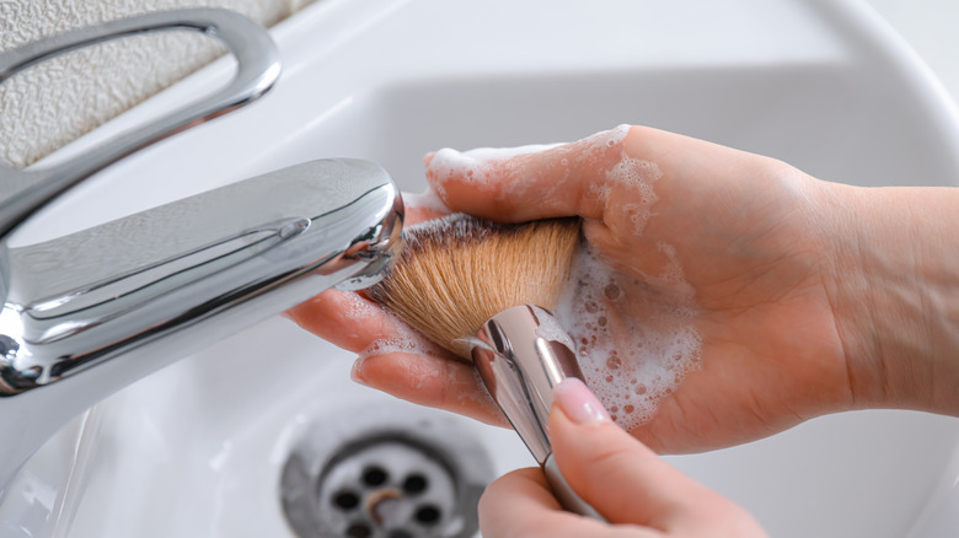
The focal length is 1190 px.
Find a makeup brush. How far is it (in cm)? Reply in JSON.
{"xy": [494, 312], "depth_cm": 34.2}
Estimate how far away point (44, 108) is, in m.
0.353
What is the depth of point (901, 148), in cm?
40.0
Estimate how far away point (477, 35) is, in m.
0.417
